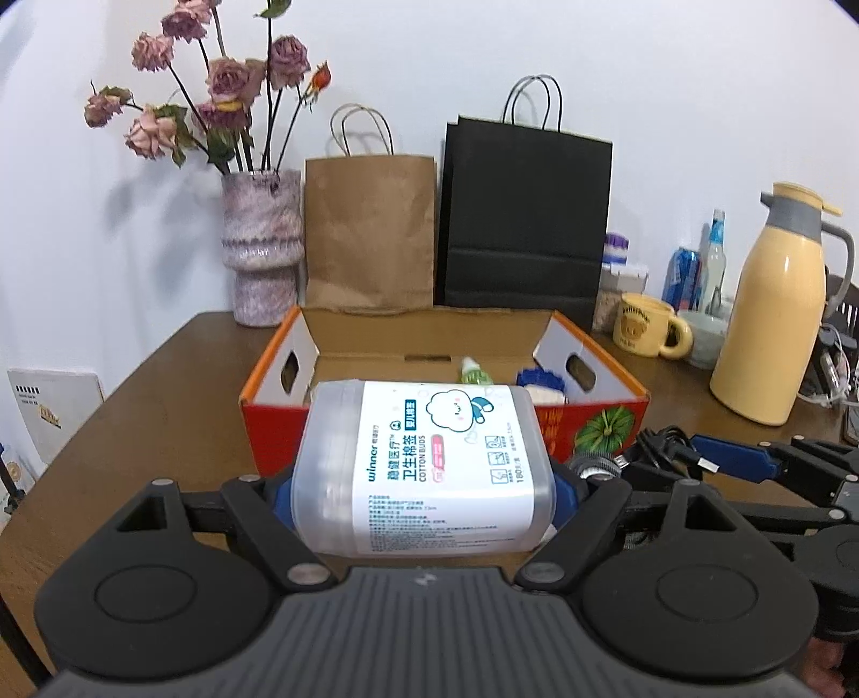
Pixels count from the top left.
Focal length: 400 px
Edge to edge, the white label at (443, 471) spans 5.3 cm.
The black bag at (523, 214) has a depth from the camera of 55.3 cm.
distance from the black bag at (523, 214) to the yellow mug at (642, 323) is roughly 24.8 cm
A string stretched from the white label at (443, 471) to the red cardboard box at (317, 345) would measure 39.9 cm.
